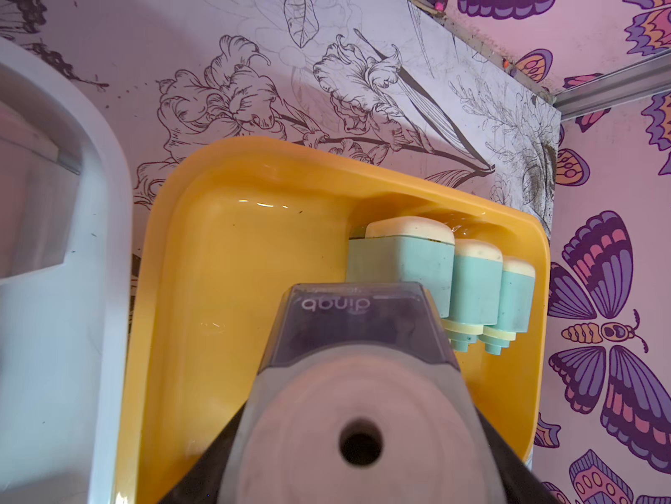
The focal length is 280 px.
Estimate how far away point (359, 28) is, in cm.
23.9
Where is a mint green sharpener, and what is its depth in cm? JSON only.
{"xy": [518, 280], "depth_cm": 23.9}
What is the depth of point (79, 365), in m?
0.159
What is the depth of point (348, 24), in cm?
23.3
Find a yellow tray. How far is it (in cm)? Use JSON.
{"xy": [261, 207], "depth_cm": 20.3}
